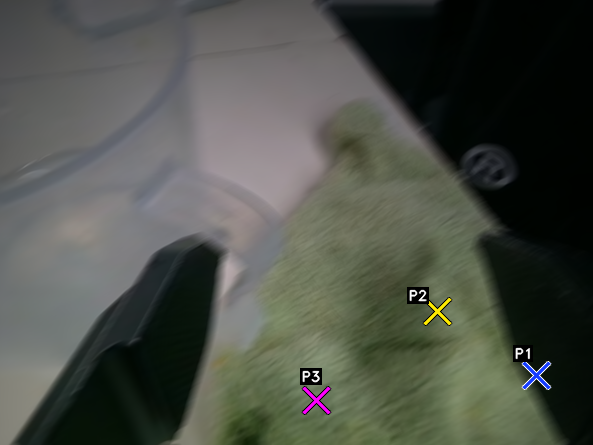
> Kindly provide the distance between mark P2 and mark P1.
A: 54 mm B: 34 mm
B
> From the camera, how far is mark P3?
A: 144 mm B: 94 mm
B
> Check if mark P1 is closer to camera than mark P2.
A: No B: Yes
B
